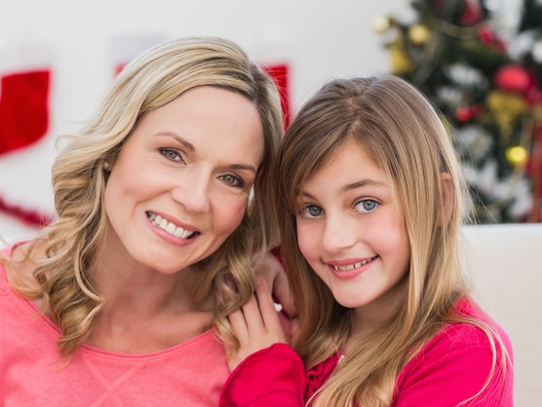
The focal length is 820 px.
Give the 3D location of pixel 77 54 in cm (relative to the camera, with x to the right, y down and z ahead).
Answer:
(-93, -72, 395)

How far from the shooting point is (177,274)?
189 cm

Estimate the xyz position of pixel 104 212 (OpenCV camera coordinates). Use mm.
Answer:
(-348, 18, 1724)

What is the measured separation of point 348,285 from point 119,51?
8.70 feet

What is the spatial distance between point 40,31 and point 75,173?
2381mm

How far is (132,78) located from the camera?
1677 millimetres

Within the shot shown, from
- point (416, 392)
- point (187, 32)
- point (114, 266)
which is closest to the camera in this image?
point (416, 392)

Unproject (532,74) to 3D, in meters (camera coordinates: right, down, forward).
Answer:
(1.04, -0.51, 3.31)

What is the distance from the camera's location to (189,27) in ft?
13.4

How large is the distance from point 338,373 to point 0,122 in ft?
8.85

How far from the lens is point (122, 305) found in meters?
1.80

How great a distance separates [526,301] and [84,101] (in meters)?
2.60

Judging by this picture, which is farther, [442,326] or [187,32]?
[187,32]

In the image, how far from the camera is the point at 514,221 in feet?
11.7

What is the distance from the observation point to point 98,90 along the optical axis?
3.98 metres

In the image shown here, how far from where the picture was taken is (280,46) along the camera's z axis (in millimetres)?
4130

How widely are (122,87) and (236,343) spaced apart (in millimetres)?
586

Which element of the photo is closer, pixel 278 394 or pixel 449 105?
pixel 278 394

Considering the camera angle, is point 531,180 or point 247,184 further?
point 531,180

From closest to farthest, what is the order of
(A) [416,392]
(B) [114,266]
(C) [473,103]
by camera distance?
(A) [416,392], (B) [114,266], (C) [473,103]

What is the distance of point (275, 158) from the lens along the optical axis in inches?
67.5

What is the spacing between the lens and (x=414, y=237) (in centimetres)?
153

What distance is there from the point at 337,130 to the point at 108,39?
264 cm
